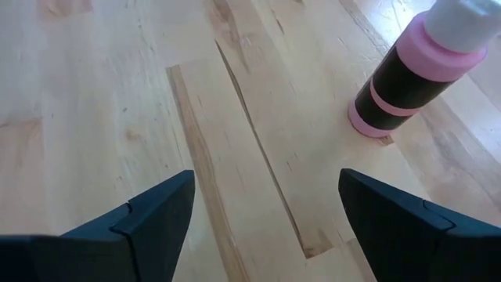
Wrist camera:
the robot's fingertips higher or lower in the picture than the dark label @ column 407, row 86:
lower
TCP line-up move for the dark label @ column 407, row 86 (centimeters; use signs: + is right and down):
6.7, -3.6
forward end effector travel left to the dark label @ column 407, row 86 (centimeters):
2.9
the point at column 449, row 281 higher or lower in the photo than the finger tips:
lower
